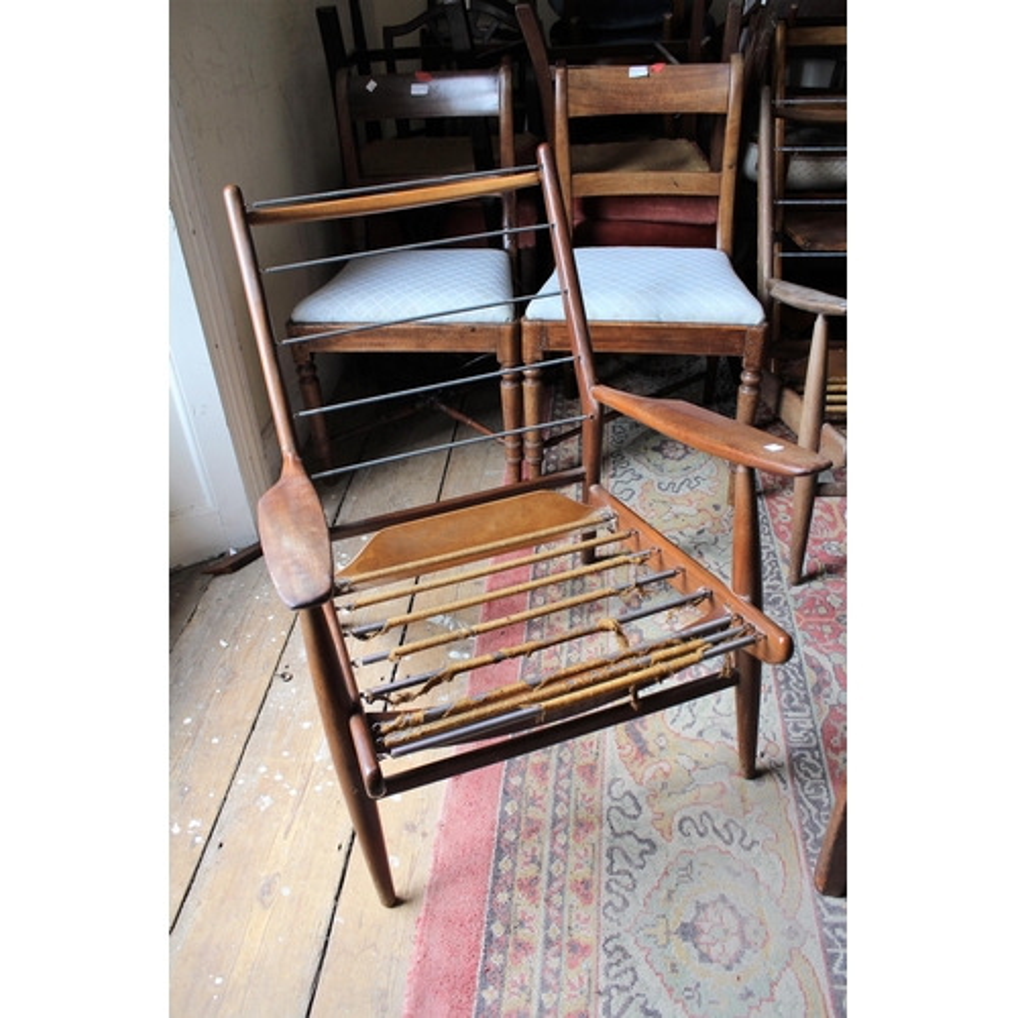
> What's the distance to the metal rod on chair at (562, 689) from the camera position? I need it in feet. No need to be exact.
approximately 5 feet
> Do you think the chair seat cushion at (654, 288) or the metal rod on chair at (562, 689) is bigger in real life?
the metal rod on chair
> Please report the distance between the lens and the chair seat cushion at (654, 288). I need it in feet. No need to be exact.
approximately 8 feet
